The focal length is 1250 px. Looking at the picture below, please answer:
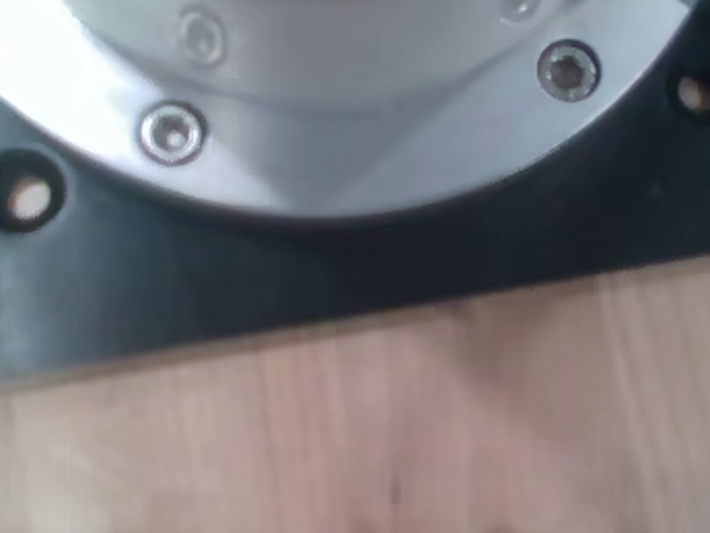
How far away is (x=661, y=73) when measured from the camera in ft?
0.55

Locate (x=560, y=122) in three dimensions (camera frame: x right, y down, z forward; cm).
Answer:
(2.7, -1.9, 16.3)

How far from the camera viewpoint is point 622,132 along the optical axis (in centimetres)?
17.2

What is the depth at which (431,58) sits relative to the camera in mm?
120

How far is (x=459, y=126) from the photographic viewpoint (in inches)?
6.04

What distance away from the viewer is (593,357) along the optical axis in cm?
18.1

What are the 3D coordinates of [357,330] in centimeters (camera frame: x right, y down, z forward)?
(0.0, 0.9, 18.1)

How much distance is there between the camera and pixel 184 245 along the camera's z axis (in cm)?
16.9

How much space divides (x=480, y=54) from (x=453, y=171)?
35mm

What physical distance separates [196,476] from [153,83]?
6.5 centimetres

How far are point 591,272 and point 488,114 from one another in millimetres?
35

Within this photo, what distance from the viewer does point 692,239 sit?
0.585ft

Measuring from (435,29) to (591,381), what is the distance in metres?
0.08

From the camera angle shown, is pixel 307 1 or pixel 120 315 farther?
pixel 120 315

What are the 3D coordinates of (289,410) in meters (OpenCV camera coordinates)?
(-0.009, 0.020, 0.180)

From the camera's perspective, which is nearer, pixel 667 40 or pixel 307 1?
pixel 307 1

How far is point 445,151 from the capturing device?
159mm

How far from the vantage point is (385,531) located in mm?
178

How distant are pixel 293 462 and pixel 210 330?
0.02m
